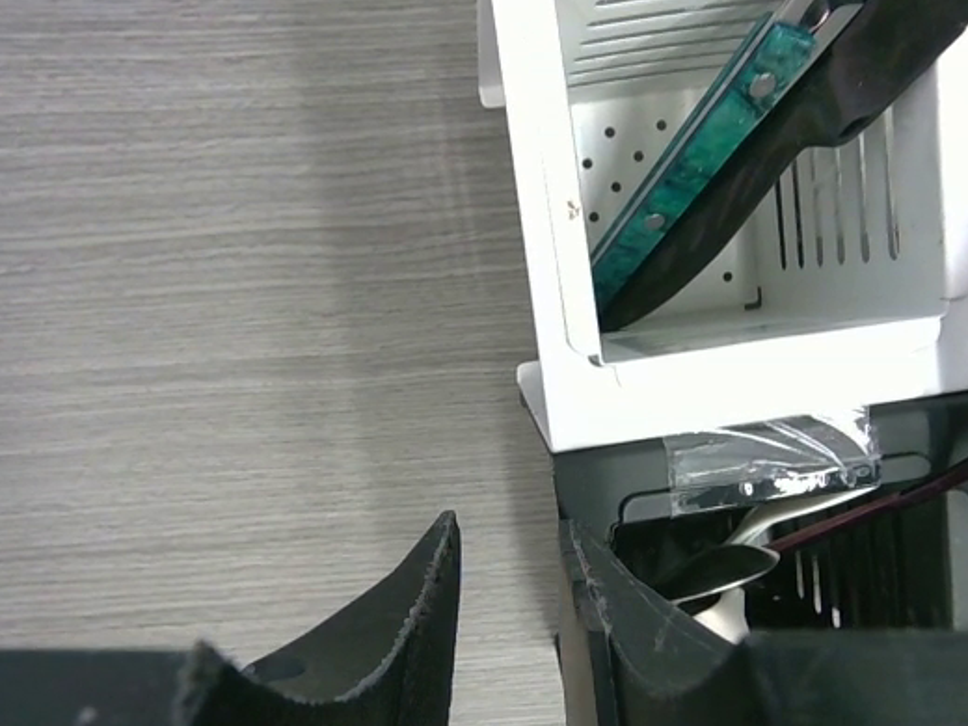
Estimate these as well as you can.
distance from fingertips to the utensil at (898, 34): 13 centimeters
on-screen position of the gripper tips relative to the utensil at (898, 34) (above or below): below
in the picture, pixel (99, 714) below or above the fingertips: below
